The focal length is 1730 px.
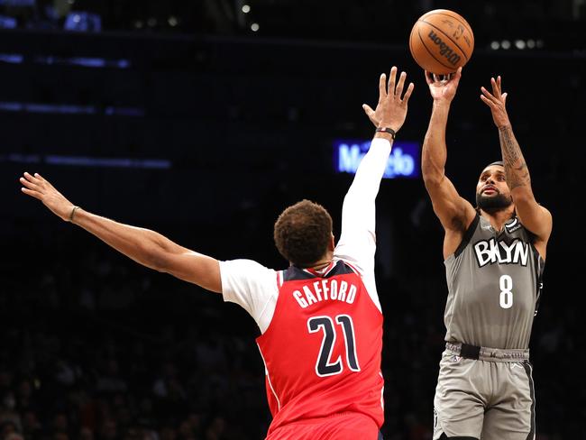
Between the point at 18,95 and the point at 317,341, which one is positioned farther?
the point at 18,95

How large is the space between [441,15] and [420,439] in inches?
621

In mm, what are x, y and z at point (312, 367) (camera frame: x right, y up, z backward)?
(90, -682, -7984)

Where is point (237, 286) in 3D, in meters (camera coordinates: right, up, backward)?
(-0.26, -0.31, -8.12)

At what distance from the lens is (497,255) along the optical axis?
11447mm

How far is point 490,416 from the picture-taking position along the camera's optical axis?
11.2 meters

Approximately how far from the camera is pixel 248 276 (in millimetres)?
8151

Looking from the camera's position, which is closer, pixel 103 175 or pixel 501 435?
pixel 501 435

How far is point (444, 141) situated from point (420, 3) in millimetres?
27063

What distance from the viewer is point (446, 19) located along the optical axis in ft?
39.4

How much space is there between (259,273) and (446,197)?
339 cm

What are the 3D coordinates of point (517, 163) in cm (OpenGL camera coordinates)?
(147, 37, -1125)

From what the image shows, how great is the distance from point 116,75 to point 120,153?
1.53 metres

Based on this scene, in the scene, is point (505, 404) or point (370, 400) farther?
point (505, 404)

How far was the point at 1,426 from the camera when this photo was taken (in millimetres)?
21489

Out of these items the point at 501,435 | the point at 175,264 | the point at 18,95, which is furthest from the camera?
the point at 18,95

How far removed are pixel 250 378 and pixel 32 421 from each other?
6.86m

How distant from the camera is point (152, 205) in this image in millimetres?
34382

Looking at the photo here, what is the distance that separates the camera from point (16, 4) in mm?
33826

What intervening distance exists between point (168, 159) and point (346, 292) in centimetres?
2612

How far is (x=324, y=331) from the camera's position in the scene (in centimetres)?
800

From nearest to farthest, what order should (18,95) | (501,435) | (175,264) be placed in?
(175,264), (501,435), (18,95)

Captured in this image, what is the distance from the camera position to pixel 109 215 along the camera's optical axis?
112 feet
